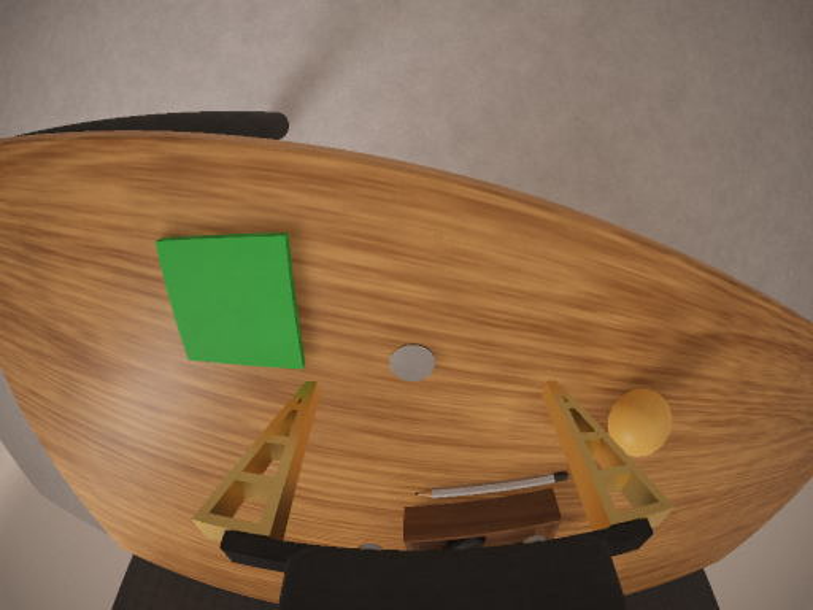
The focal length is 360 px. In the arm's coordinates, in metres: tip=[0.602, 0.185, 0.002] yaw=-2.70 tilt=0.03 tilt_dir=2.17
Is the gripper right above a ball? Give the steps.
Ball: pixel (640, 421)
Spot straight below the gripper: (427, 321)
Error right in the picture ≈ 0.124 m
Error up in the picture ≈ -0.050 m
Picture right, in the arm's axes = (cos(yaw), sin(yaw)) = (cos(-2.70), sin(-2.70)) = (-0.904, -0.427)
Picture up, in the arm's axes = (-sin(yaw), cos(yaw)) = (0.427, -0.904)
Move = error right · picture right + error up · picture up = 0.124 · (-0.904, -0.427) + (-0.050) · (0.427, -0.904) = (-0.133, -0.008) m
Target = tip + move = (0.602, 0.185) + (-0.133, -0.008) = (0.469, 0.177) m
Distance to move = √((-0.133)² + (-0.008)²) = 0.133 m
Lined up (within 0.02 m)? 0.133 ≥ 0.02, so no
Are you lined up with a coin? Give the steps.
Coin: pixel (412, 362)
Spot straight below the gripper: (427, 321)
Error right in the picture ≈ -0.007 m
Error up in the picture ≈ -0.024 m
Picture right, in the arm's axes = (cos(yaw), sin(yaw)) = (cos(-2.70), sin(-2.70)) = (-0.904, -0.427)
Picture up, in the arm's axes = (-sin(yaw), cos(yaw)) = (0.427, -0.904)
Move = error right · picture right + error up · picture up = -0.007 · (-0.904, -0.427) + (-0.024) · (0.427, -0.904) = (-0.004, 0.025) m
Target = tip + move = (0.602, 0.185) + (-0.004, 0.025) = (0.598, 0.210) m
Distance to move = √((-0.004)² + 0.025²) = 0.025 m
Lined up (within 0.02 m)? 0.025 ≥ 0.02, so no
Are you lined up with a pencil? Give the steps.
Pencil: pixel (494, 485)
Spot straight below the gripper: (427, 321)
Error right in the picture ≈ 0.055 m
Error up in the picture ≈ -0.139 m
Picture right, in the arm's axes = (cos(yaw), sin(yaw)) = (cos(-2.70), sin(-2.70)) = (-0.904, -0.427)
Picture up, in the arm's axes = (-sin(yaw), cos(yaw)) = (0.427, -0.904)
Move = error right · picture right + error up · picture up = 0.055 · (-0.904, -0.427) + (-0.139) · (0.427, -0.904) = (-0.109, 0.102) m
Target = tip + move = (0.602, 0.185) + (-0.109, 0.102) = (0.493, 0.287) m
Distance to move = √((-0.109)² + 0.102²) = 0.149 m
Lined up (within 0.02 m)? 0.149 ≥ 0.02, so no
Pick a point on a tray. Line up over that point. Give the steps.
Tray: pixel (483, 520)
Spot straight below the gripper: (427, 321)
Error right in the picture ≈ 0.049 m
Error up in the picture ≈ -0.167 m
Picture right, in the arm's axes = (cos(yaw), sin(yaw)) = (cos(-2.70), sin(-2.70)) = (-0.904, -0.427)
Picture up, in the arm's axes = (-sin(yaw), cos(yaw)) = (0.427, -0.904)
Move = error right · picture right + error up · picture up = 0.049 · (-0.904, -0.427) + (-0.167) · (0.427, -0.904) = (-0.116, 0.130) m
Target = tip + move = (0.602, 0.185) + (-0.116, 0.130) = (0.486, 0.315) m
Distance to move = √((-0.116)² + 0.130²) = 0.174 m
Lined up to begin with (within 0.02 m)? 0.174 ≥ 0.02, so no
